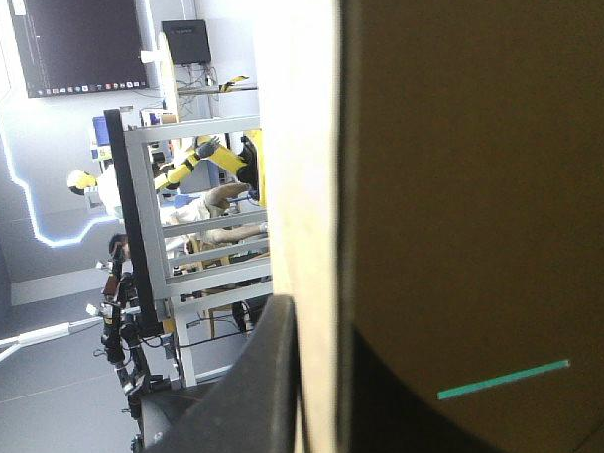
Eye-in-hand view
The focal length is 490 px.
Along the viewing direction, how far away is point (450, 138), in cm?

Approximately 8.5 centimetres.

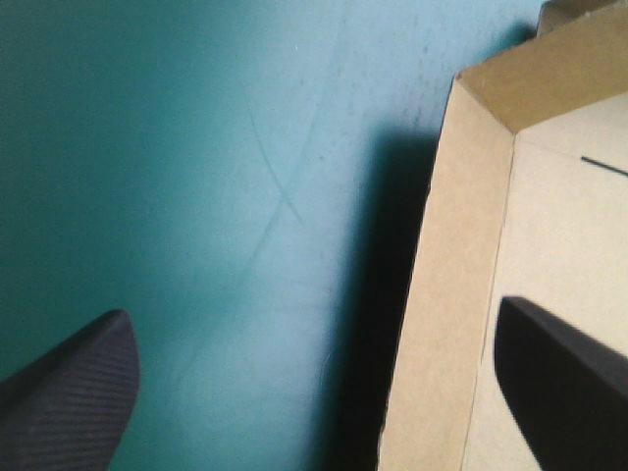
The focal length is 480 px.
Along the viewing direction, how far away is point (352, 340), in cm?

Approximately 29.8 centimetres.

